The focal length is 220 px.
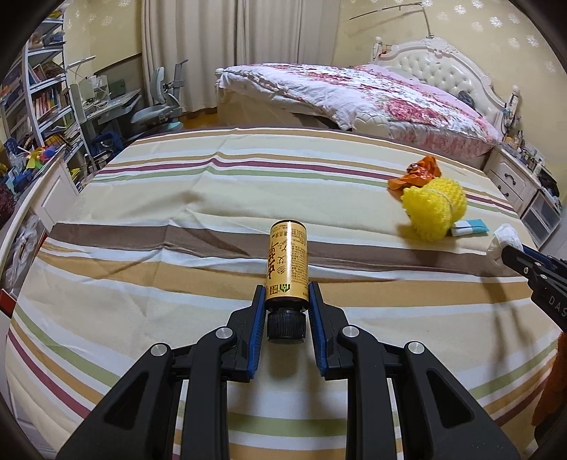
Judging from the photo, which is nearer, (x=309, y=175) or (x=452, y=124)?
(x=309, y=175)

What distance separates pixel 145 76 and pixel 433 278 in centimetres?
275.9

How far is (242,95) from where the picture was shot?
44.19 inches

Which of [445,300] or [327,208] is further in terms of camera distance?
[327,208]

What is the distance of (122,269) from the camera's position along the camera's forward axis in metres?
0.148

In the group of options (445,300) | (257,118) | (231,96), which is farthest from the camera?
(231,96)

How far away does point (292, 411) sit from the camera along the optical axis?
0.094m

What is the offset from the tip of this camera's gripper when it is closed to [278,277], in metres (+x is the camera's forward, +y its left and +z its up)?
(-0.021, 0.004, 0.014)

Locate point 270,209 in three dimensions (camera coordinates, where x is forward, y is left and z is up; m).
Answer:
(0.200, 0.014, 0.026)

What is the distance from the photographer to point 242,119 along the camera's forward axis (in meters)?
1.354

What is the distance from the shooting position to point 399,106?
56.1 cm

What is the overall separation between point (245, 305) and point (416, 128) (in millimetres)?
731

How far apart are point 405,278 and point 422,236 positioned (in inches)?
2.07

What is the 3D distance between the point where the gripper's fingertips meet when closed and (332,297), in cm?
3.6

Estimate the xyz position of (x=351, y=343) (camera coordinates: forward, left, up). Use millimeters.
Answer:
(68, -23, -37)

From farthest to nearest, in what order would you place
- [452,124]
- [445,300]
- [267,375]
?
[452,124], [445,300], [267,375]

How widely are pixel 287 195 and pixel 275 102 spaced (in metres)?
0.707

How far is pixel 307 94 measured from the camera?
58.1 centimetres

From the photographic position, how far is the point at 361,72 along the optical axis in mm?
1566

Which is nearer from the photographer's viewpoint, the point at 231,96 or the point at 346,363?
the point at 346,363

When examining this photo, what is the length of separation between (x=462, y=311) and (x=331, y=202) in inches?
6.45

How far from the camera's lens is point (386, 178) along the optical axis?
9.84 inches

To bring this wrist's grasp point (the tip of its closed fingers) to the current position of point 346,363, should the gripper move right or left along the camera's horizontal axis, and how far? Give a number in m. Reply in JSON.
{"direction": "right", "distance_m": 0.021}

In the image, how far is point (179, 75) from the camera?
1.438 metres

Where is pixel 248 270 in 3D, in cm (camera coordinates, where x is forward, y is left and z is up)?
(15.6, 2.7, -2.4)

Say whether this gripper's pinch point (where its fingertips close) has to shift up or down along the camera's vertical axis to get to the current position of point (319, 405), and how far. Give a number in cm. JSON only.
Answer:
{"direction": "down", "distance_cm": 6.2}
